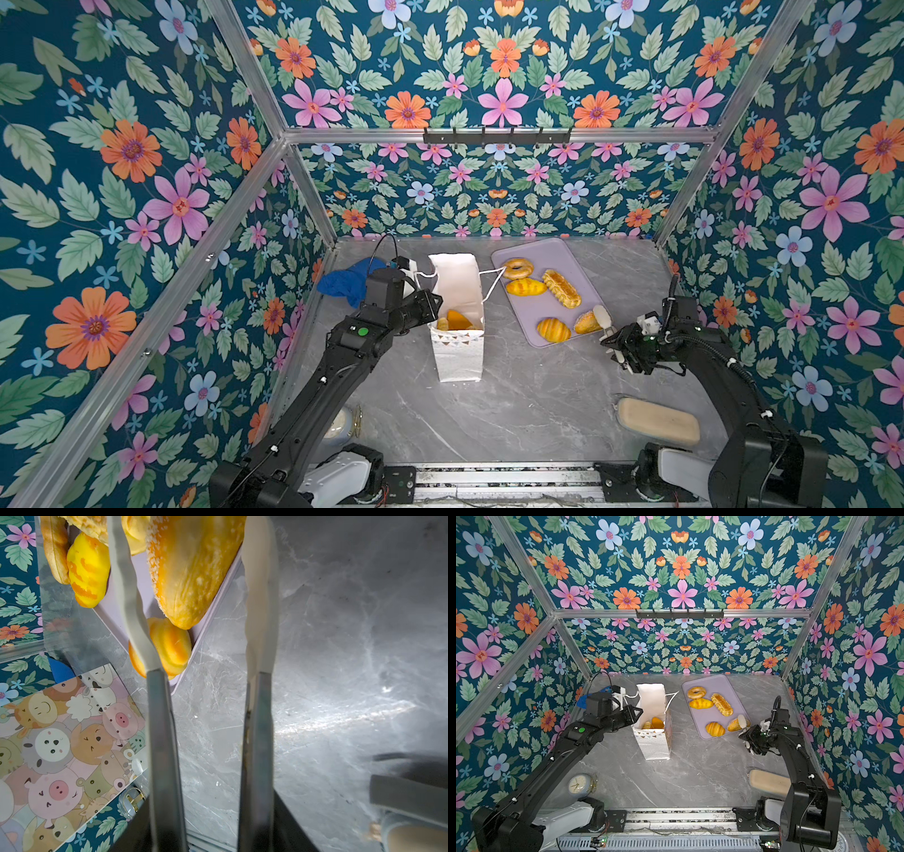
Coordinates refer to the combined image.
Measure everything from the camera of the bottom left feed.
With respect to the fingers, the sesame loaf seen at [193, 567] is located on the left.
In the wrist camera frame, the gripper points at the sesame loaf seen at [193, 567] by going up.
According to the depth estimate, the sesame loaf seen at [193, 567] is 123 mm from the camera.
